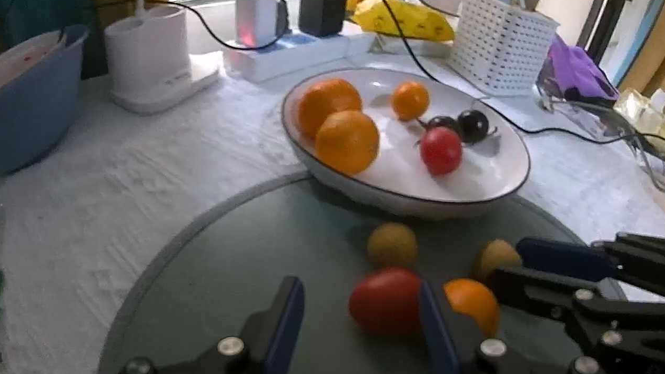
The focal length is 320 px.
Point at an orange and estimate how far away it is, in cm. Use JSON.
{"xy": [348, 138], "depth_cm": 17.1}
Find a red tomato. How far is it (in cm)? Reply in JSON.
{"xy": [441, 152], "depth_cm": 19.5}
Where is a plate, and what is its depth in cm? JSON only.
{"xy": [467, 188], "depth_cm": 20.5}
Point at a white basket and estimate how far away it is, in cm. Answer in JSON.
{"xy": [502, 43], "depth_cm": 29.9}
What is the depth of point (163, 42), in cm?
22.9
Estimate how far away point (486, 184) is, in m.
0.209
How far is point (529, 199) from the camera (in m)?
0.224
